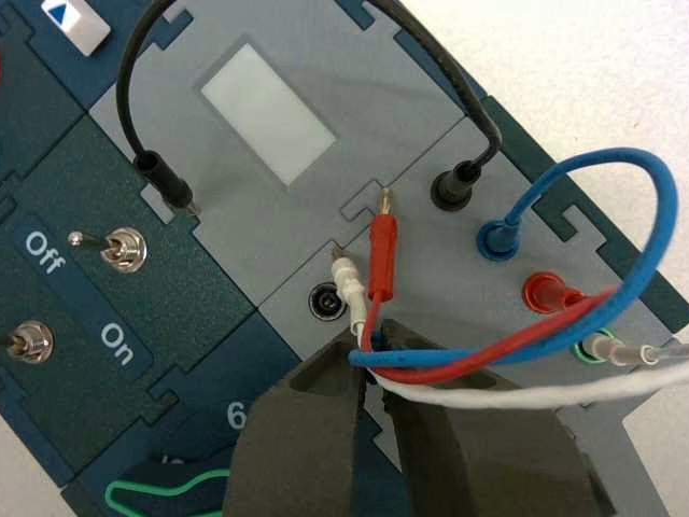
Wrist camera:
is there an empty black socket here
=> Yes.
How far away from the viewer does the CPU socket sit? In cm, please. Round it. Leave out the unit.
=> Not in view.
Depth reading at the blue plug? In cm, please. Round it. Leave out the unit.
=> 14
